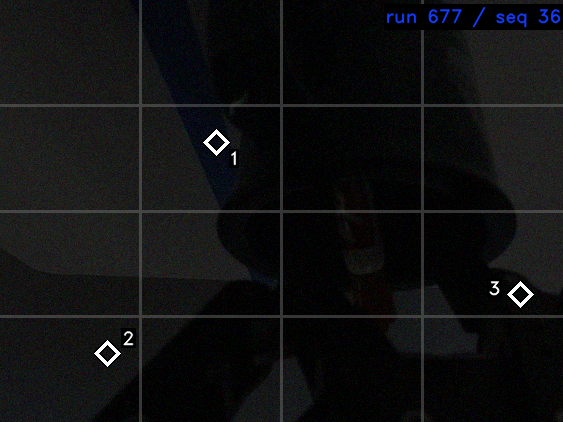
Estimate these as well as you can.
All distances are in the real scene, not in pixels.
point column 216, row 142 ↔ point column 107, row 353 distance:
38.7 inches
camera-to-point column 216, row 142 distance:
10.1 inches
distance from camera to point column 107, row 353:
42.3 inches
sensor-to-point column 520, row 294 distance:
4.5 inches
